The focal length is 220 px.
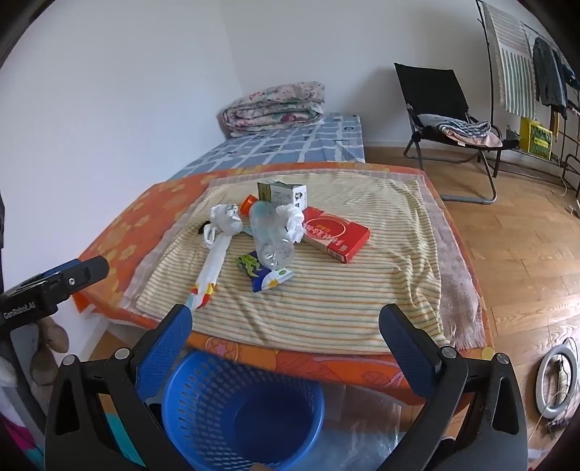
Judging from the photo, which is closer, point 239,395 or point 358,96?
point 239,395

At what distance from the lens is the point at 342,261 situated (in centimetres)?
34.0

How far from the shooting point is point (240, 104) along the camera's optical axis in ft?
4.294

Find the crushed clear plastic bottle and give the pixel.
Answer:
(269, 232)

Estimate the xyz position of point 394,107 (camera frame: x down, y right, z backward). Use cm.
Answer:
(-106.5, 87.8, -139.8)

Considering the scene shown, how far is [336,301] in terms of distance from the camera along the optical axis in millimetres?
290

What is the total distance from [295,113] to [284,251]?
51.81 inches

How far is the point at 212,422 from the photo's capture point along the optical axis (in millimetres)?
325

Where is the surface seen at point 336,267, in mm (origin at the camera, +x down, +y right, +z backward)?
(41, 78, -334)

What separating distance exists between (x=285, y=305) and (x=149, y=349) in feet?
0.796

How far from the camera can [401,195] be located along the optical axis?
460 mm

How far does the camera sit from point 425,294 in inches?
10.24

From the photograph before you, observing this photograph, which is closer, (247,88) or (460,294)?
(460,294)

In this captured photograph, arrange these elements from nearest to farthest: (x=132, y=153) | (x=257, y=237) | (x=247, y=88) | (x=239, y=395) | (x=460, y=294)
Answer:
(x=460, y=294) → (x=257, y=237) → (x=239, y=395) → (x=132, y=153) → (x=247, y=88)

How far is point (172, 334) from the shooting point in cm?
8.3

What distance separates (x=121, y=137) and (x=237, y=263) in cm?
91.2

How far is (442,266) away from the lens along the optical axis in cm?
29.2

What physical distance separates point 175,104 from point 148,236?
3.087 feet

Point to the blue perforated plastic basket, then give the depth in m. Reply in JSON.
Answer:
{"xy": [203, 394], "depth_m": 0.333}
